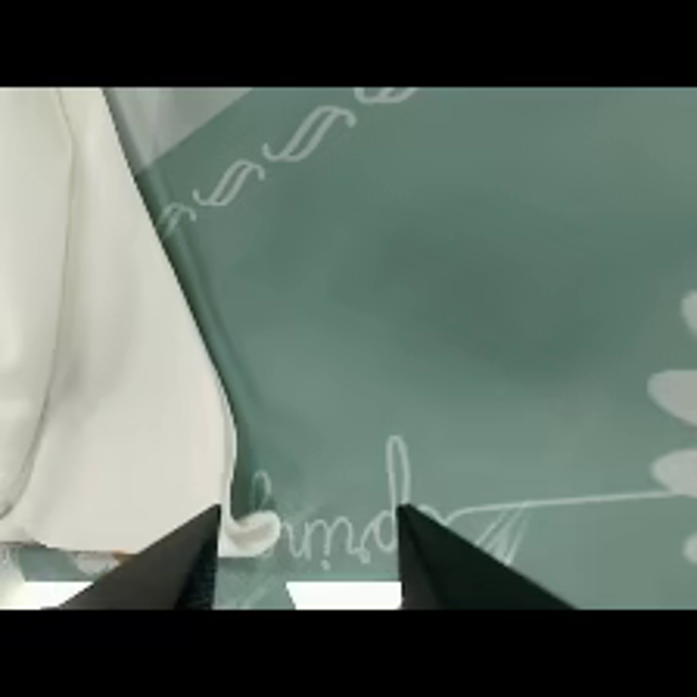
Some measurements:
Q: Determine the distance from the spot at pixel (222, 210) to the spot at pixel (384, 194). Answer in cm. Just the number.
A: 6.2
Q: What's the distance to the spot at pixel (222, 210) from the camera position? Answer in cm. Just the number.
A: 23.3
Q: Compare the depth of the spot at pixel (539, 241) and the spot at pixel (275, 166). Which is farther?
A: spot at pixel (275, 166)
